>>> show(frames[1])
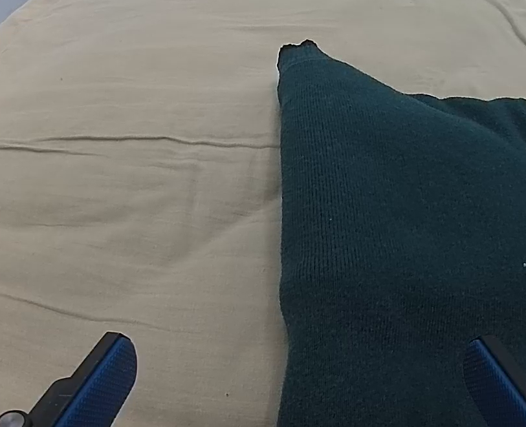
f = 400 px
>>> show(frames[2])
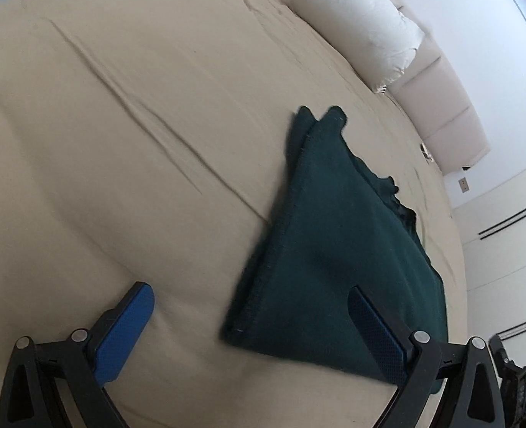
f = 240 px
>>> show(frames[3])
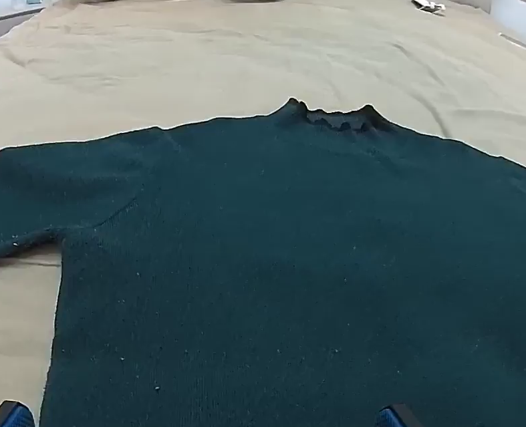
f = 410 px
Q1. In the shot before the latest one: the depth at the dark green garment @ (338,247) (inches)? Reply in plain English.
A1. Somewhere near 7.7 inches.

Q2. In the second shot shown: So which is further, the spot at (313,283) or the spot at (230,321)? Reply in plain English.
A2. The more distant is the spot at (313,283).

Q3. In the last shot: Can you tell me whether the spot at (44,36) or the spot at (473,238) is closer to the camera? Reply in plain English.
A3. That would be the spot at (473,238).

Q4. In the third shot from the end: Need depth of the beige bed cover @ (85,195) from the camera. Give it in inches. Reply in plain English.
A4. It's roughly 11.8 inches from the lens.

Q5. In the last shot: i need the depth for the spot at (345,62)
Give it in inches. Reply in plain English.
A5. Around 28.0 inches.

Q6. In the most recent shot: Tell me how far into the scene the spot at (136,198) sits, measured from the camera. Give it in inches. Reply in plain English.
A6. The spot at (136,198) sits about 13.8 inches away.

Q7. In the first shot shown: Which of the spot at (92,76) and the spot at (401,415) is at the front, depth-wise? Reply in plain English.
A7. The closer one is the spot at (401,415).

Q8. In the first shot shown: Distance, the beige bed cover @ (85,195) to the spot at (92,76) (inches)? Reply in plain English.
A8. 7.6 inches

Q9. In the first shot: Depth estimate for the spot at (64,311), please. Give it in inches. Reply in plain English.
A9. 9.3 inches from the camera.

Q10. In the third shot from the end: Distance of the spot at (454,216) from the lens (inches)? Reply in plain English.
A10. Estimated at 8.3 inches.

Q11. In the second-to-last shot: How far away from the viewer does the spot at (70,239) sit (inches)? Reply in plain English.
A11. Approximately 3.4 inches.

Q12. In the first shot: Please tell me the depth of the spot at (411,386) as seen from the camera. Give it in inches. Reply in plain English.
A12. Close to 6.4 inches.

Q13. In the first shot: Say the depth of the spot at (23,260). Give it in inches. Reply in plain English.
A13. Maybe 10.4 inches.

